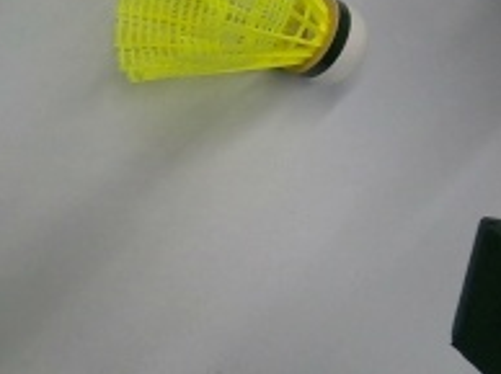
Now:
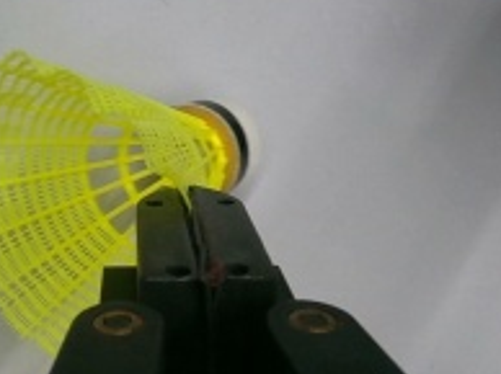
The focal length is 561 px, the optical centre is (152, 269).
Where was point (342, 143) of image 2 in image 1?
[383, 36]
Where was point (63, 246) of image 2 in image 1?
[142, 57]
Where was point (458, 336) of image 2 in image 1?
[453, 224]
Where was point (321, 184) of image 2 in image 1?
[359, 66]
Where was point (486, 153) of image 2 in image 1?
out of view
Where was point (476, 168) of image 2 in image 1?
[496, 87]
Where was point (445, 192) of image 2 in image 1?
[465, 99]
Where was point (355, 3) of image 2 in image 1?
out of view
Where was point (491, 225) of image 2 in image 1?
out of view
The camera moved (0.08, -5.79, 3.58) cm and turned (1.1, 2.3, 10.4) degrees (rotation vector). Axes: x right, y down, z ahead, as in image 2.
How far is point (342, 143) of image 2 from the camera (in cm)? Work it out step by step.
Same point in image 1: (383, 36)
Lens distortion: small
With the camera's turn undone = (383, 36) rotated by (-1.1, -2.3, -10.4) degrees = (312, 17)
Disparity in y = 17 - 143 = -126 px
Pixels from centre = 17 - 269 = -252 px
Depth = (focal length * move down - pixels from centre * move ahead) / disparity = (561 * (-5.79) - (-252) * 3.58) / (-126) = (-3248.19 - (-902.16)) / (-126) = -2346.03 / (-126) = 18.6 cm
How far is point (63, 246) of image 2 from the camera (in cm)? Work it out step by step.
Same point in image 1: (142, 57)
Lens distortion: small
With the camera's turn undone = (142, 57) rotated by (-1.1, -2.3, -10.4) degrees = (83, 76)
Disparity in y = 76 - 246 = -170 px
Pixels from centre = 76 - 269 = -193 px
Depth = (focal length * move down - pixels from centre * move ahead) / disparity = (561 * (-5.79) - (-193) * 3.58) / (-170) = (-3248.19 - (-690.94)) / (-170) = -2557.25 / (-170) = 15.0 cm
